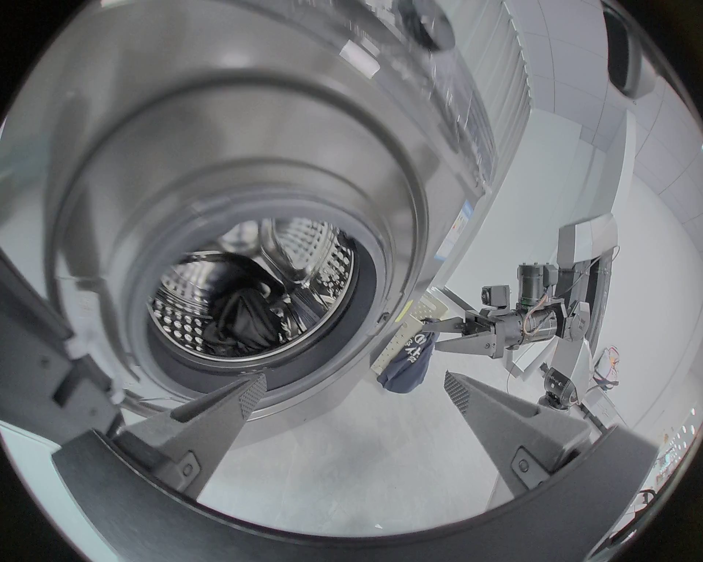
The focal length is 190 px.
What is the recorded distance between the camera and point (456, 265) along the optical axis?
7.178 ft

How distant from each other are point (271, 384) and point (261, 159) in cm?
32.2

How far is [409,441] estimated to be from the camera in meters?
0.558

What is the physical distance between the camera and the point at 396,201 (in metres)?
0.185

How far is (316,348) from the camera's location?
34.9cm

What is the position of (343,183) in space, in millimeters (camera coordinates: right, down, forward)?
(-6, -79, 144)

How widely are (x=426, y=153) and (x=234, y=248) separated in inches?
15.97

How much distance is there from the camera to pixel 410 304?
14.25 inches

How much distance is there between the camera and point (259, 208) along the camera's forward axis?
11.1cm

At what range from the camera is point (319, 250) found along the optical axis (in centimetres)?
53.6

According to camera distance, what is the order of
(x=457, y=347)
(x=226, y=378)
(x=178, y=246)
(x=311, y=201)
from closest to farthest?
(x=178, y=246) → (x=311, y=201) → (x=457, y=347) → (x=226, y=378)

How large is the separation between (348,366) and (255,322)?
0.719 ft

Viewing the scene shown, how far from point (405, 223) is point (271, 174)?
158 millimetres

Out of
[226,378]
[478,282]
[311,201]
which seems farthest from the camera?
[478,282]

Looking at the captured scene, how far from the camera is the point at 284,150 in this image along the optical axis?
0.340 feet

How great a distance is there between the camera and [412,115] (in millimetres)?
119

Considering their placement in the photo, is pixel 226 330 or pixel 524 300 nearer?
pixel 524 300

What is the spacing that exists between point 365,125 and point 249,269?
0.418 meters

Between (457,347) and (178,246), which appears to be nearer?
(178,246)

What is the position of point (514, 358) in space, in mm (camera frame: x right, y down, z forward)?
(1460, 691, 1294)

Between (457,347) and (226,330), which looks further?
(226,330)

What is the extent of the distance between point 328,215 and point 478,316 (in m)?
0.245

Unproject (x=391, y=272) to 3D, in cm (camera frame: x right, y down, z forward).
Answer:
(5.8, -1.2, 26.8)
